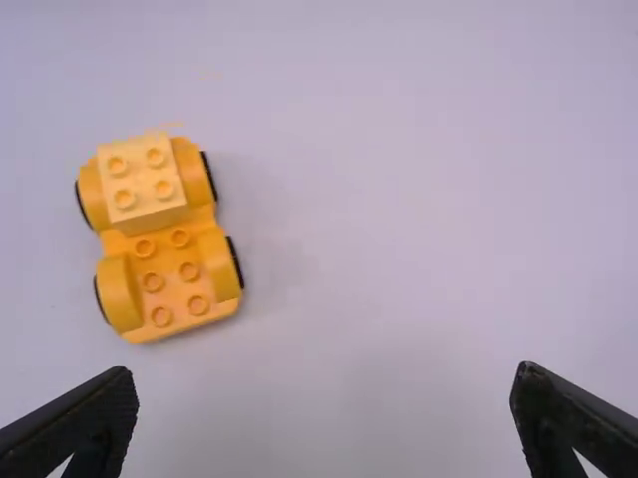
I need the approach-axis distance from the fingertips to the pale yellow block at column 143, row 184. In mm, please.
90 millimetres
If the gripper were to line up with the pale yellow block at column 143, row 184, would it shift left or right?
left
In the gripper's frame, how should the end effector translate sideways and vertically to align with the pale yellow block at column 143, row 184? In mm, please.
77 millimetres to the left, 23 millimetres up
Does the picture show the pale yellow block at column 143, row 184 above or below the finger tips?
above
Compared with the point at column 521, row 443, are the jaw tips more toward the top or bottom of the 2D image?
top
